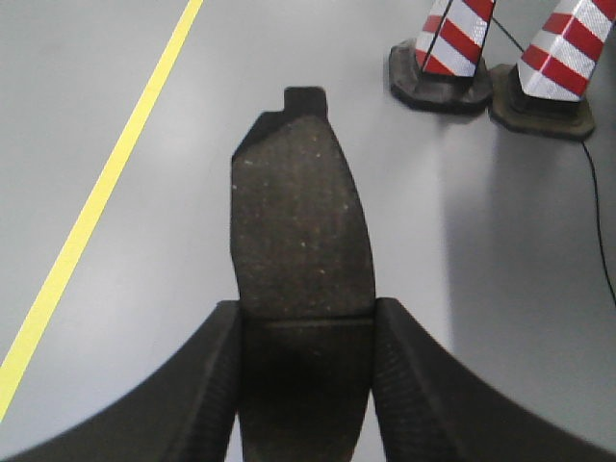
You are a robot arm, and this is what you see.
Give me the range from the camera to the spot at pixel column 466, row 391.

Approximately 8.2cm.

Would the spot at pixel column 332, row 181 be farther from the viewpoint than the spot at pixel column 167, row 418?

Yes.

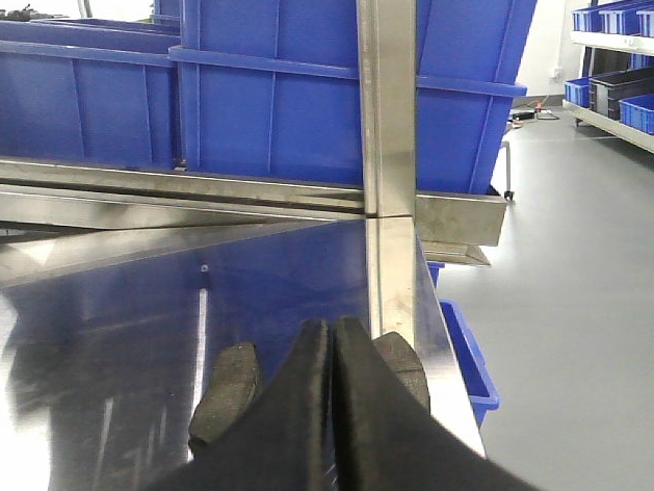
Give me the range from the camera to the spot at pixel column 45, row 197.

Approximately 66.2cm.

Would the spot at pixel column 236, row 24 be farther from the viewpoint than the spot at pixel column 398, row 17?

Yes.

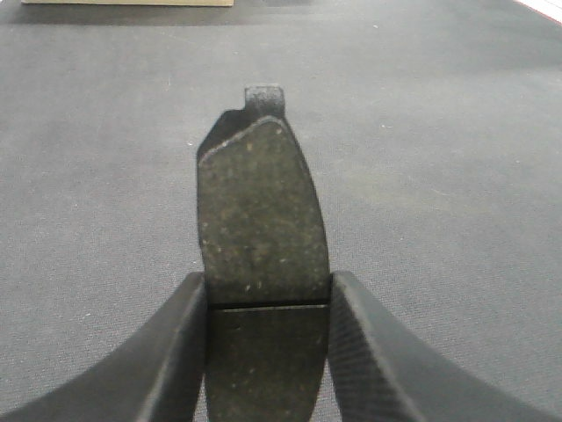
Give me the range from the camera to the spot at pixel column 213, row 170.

Approximately 11.7cm.

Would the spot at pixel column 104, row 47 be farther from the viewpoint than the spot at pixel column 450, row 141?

Yes.

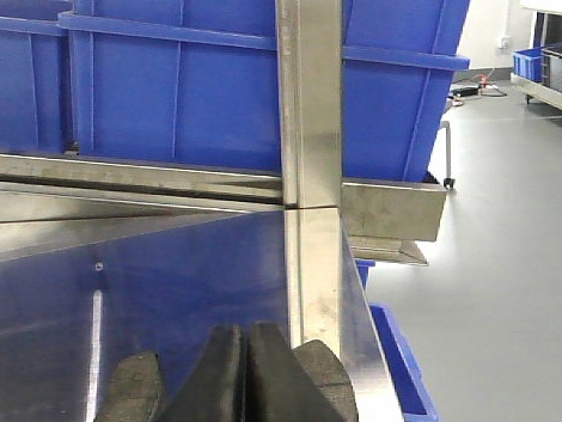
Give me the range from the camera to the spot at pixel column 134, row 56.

Approximately 68.5cm.

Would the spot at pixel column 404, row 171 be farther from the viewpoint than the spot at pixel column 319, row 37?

Yes.

